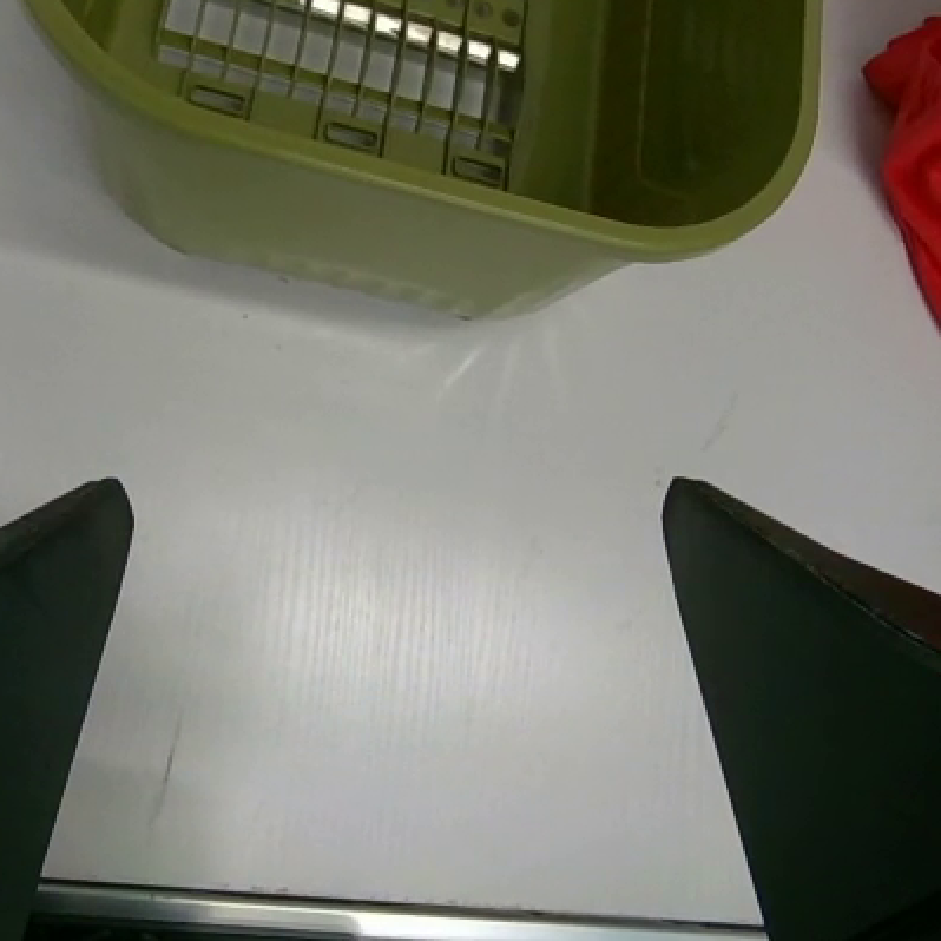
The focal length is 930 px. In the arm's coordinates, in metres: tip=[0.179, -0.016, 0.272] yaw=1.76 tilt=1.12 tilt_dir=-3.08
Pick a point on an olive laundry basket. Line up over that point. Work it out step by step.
Olive laundry basket: pixel (463, 62)
Where the gripper would land: (247, 558)
Gap right in the picture: about 0.098 m
Gap up in the picture: about 0.244 m
Picture right, in the arm's axes = (cos(yaw), sin(yaw)) = (cos(1.76), sin(1.76)) = (-0.188, 0.982)
Picture up, in the arm's axes = (-sin(yaw), cos(yaw)) = (-0.982, -0.188)
Move = gap right * picture right + gap up * picture up = 0.098 * (-0.188, 0.982) + 0.244 * (-0.982, -0.188) = (-0.258, 0.050) m
Goal = tip + move = (0.179, -0.016) + (-0.258, 0.050) = (-0.079, 0.034) m
Length of the move = sqrt((-0.258)^2 + 0.050^2) = 0.263 m
Lined up before moving (within 0.02 m)? 0.263 >= 0.02, so no
